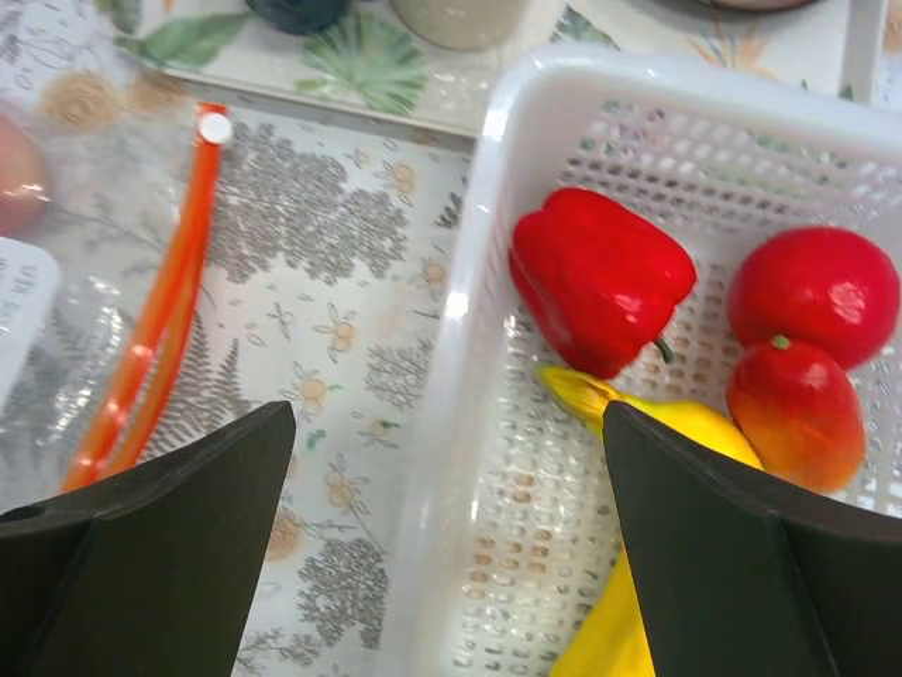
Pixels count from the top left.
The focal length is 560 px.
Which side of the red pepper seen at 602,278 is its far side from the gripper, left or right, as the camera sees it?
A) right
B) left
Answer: A)
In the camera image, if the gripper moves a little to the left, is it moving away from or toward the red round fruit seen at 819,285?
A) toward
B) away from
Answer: B)
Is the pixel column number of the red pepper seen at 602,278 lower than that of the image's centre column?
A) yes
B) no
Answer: B)
